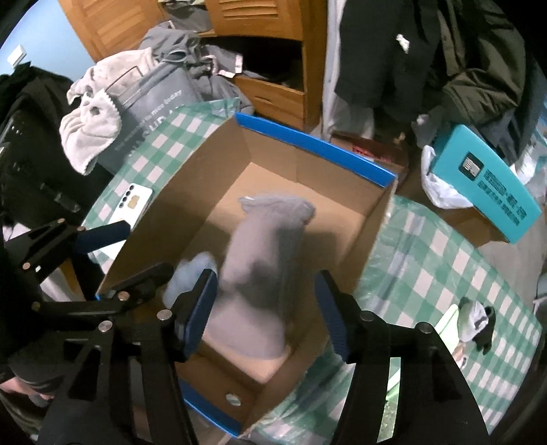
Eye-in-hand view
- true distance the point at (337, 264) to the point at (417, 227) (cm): 13.7
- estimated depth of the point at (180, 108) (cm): 44.8
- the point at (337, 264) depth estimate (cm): 27.1
